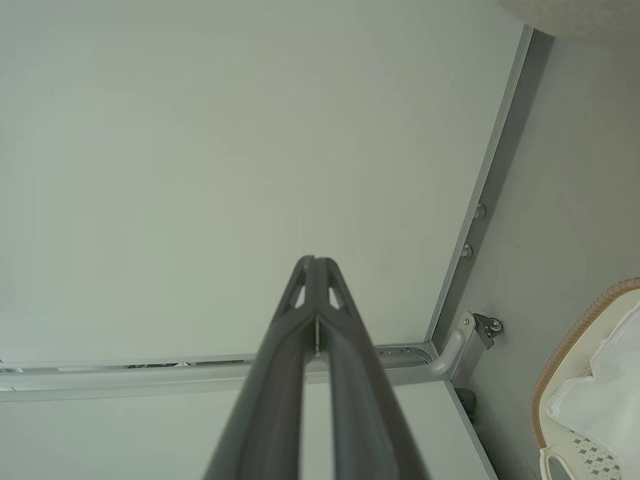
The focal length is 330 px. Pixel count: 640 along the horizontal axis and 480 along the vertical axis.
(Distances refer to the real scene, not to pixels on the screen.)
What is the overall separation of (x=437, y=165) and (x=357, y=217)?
0.19m

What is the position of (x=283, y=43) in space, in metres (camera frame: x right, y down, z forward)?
(-0.058, -0.316, 0.515)

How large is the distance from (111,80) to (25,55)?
0.12m

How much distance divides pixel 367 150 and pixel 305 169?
4.92 inches

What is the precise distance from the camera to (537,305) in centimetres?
63.7

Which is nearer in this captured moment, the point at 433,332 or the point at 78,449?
the point at 78,449

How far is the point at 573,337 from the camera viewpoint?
0.40m

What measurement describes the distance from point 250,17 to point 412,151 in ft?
1.20

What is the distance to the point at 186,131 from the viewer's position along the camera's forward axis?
1.836 feet

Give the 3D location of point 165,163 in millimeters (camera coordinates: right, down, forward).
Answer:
(-283, -140, 581)

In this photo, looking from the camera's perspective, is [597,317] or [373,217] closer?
[597,317]

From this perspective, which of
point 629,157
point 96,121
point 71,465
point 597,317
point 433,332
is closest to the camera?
point 597,317

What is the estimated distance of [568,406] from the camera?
429mm

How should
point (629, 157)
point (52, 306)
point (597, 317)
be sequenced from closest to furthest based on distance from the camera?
point (597, 317) < point (629, 157) < point (52, 306)

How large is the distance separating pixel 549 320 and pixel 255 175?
24.00 inches

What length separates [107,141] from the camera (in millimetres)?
544

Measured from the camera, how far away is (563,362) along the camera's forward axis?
41.7cm

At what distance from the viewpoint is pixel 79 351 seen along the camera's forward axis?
786mm

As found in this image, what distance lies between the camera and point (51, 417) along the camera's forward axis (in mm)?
668

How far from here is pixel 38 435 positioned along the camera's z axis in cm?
63.3

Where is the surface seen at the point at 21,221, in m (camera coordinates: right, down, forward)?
(-0.577, -0.037, 0.588)

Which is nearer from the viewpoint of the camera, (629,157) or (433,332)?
(629,157)

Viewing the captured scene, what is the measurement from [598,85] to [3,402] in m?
1.31
